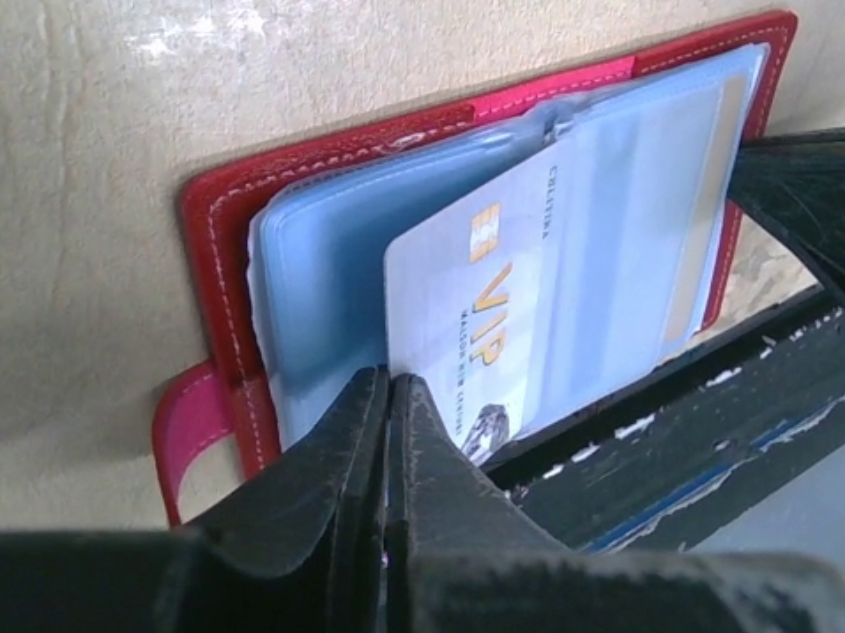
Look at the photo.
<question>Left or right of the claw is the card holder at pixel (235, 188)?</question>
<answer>left</answer>
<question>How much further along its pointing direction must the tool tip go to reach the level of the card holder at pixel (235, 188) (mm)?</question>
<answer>16</answer>
